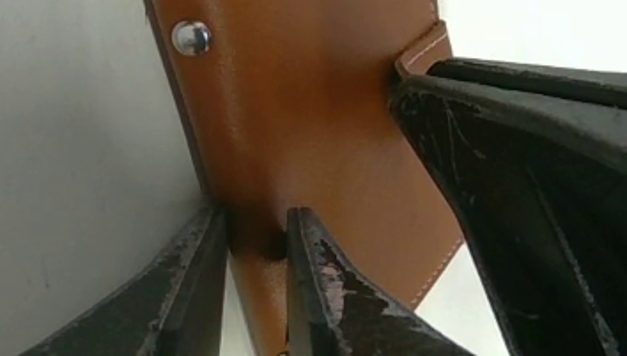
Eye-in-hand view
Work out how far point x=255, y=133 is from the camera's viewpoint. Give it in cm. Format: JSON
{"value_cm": 14.3}
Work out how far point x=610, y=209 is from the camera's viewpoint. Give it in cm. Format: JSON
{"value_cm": 11.8}
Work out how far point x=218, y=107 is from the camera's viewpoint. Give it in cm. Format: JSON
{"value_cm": 13.9}
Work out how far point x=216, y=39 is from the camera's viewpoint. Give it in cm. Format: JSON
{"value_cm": 13.3}
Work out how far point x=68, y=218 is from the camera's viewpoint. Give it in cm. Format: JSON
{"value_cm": 12.4}
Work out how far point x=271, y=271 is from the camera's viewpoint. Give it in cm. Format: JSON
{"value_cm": 15.7}
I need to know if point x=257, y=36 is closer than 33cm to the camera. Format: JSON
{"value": true}
